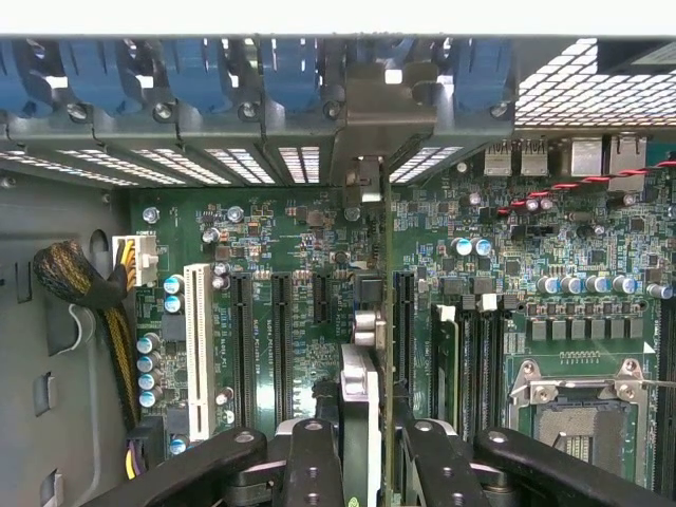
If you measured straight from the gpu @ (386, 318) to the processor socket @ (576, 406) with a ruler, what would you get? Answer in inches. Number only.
5.8
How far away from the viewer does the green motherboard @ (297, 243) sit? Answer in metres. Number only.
0.211
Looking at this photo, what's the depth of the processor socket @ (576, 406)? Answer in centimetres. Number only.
21.8
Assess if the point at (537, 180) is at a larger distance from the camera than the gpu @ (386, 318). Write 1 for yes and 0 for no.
1
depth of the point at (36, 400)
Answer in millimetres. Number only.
148
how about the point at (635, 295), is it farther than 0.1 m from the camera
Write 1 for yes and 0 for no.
1
